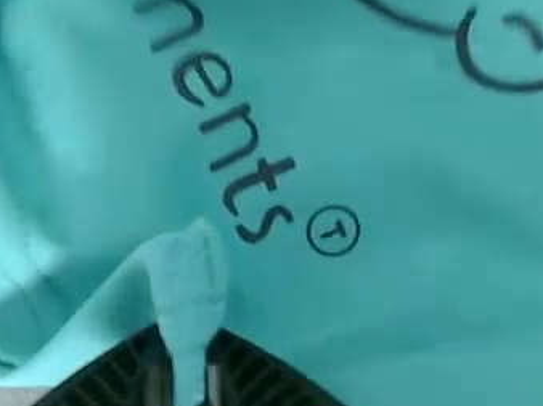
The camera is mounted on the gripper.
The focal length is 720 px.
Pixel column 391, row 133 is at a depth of 0.166 meters.
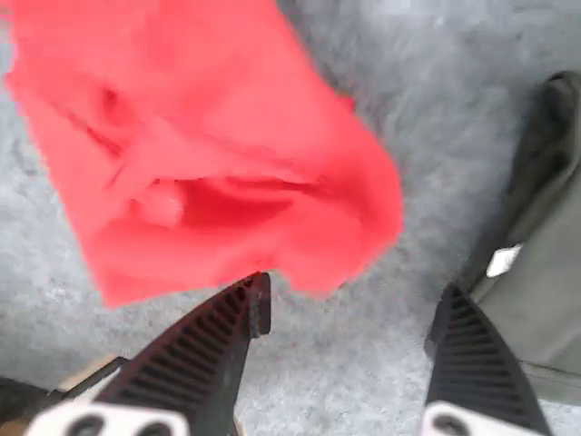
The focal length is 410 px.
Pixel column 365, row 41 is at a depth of 0.172 meters.
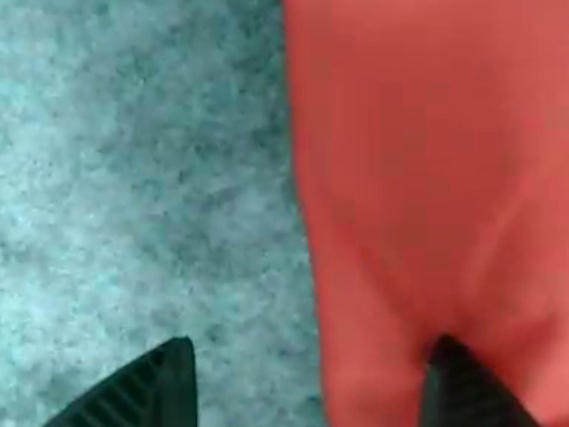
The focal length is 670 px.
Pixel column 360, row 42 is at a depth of 0.111 meters.
